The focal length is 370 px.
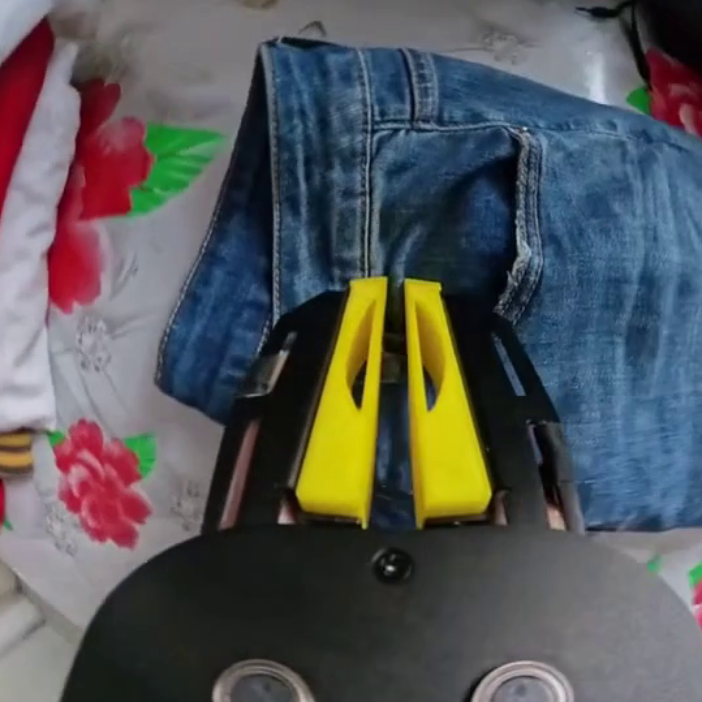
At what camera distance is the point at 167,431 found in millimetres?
204

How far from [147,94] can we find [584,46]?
1.140ft

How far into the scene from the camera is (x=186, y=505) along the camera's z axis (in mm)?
203

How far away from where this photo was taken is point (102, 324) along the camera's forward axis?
20.6cm

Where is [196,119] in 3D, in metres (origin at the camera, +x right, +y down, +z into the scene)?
(-0.109, -0.147, 0.201)

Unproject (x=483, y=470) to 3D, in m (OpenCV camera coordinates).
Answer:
(0.026, 0.025, 0.070)

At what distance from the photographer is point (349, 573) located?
5.3 centimetres

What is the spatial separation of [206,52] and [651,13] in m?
0.41

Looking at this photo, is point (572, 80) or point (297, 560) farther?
point (572, 80)

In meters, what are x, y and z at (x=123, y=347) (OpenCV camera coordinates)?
(-0.141, 0.003, 0.206)

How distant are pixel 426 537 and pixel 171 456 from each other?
193mm

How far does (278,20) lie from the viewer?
0.20 m

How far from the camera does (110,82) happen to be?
0.20m

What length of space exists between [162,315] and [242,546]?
0.594 feet

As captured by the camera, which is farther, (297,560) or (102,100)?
(102,100)

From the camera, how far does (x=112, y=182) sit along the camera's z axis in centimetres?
20.4

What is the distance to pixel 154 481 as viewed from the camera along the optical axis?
0.673 ft

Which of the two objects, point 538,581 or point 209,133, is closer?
point 538,581

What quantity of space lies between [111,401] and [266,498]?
0.632ft

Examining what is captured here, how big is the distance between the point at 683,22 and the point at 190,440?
519 millimetres

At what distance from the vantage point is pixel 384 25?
194mm
